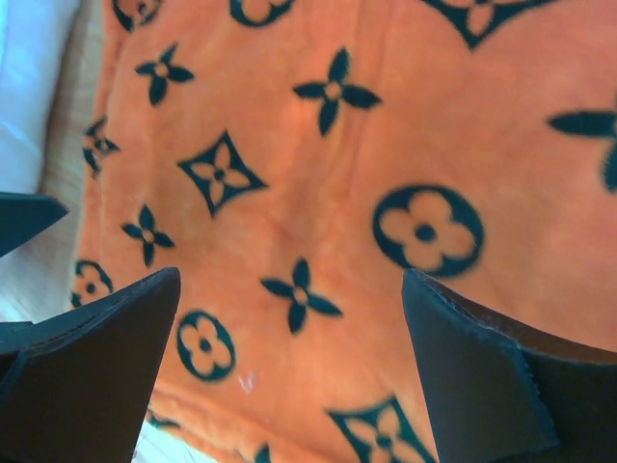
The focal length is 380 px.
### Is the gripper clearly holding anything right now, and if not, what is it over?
Not clearly; it's over patterned fabric

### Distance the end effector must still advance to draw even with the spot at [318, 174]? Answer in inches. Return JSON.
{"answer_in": 4.1}

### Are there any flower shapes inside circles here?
Yes, there are several

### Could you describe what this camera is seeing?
A piece of orange fabric with a dark pattern of flowers, four-pointed stars and circles fills most of the view. Dark gripper fingers reach in from the lower left and lower right. Something pale or white is visible along the left edge, next to a light surface.

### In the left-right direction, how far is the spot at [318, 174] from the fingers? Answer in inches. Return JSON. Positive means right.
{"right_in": 0.6}

